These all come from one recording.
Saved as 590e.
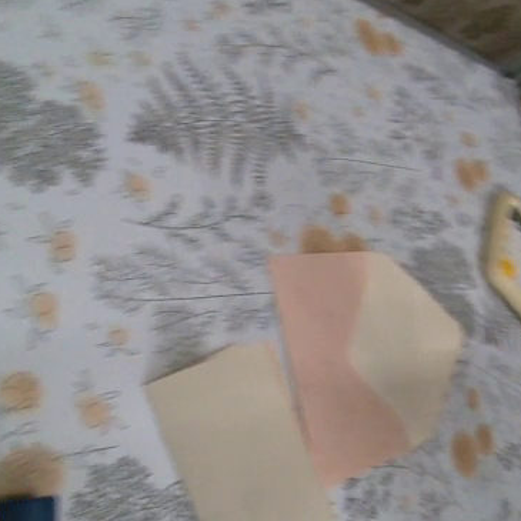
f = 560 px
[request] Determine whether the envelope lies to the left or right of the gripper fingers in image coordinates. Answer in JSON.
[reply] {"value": "right"}
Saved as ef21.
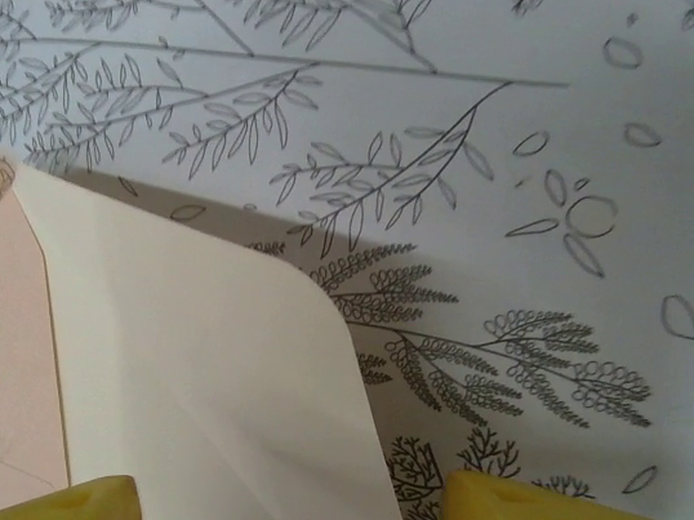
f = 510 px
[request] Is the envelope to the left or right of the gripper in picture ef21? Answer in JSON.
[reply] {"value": "left"}
